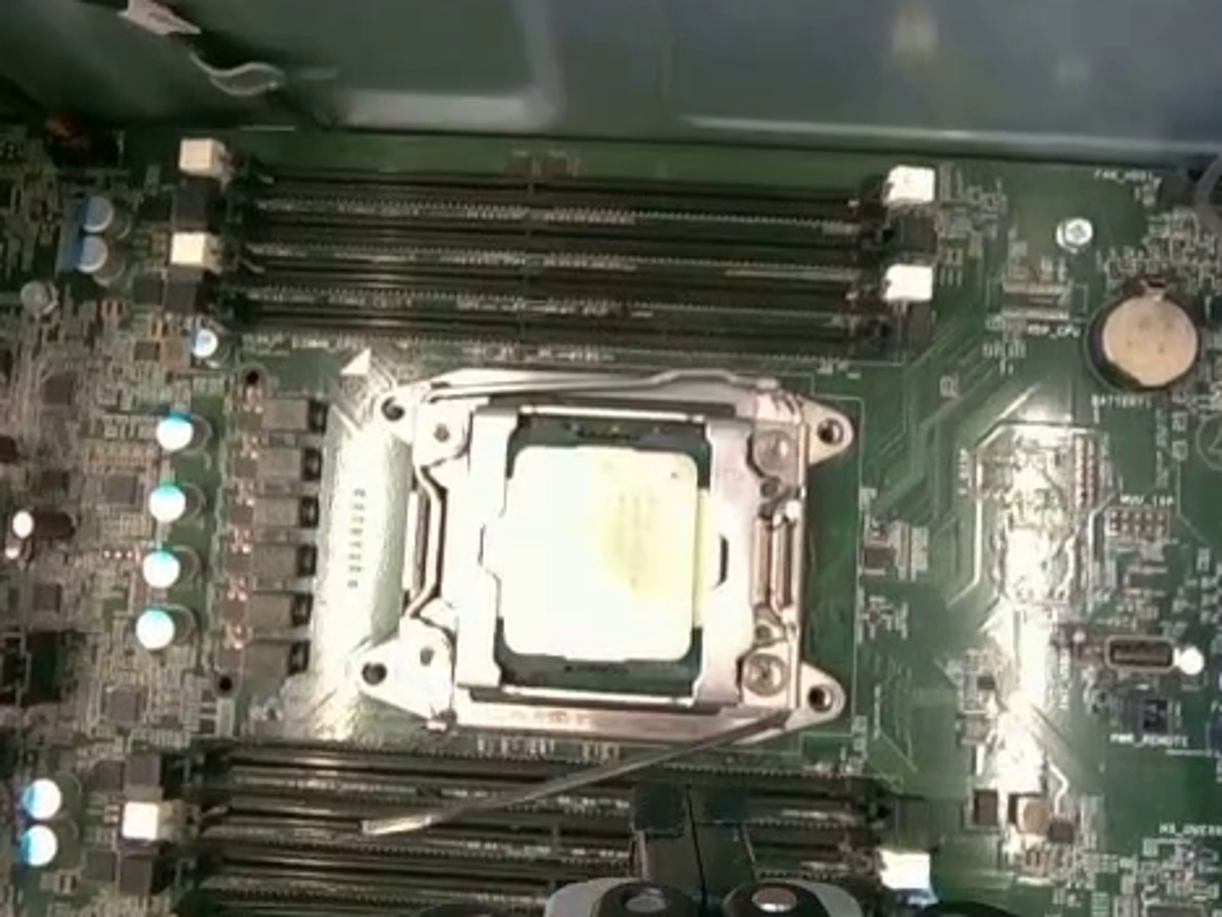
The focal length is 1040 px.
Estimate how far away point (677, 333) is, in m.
0.222
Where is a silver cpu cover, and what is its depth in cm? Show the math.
Location: (604, 586)
Endpoints: (409, 548), (803, 560)
Size in pixels = √((803 - 409)² + (560 - 548)²) = 394 px
Real size ≈ 8.2 cm
Depth = focal length · real size / size in pixels = 1040 · 8.2 / 394 = 21.6 cm
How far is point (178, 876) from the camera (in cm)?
20.5
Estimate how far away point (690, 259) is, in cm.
22.6
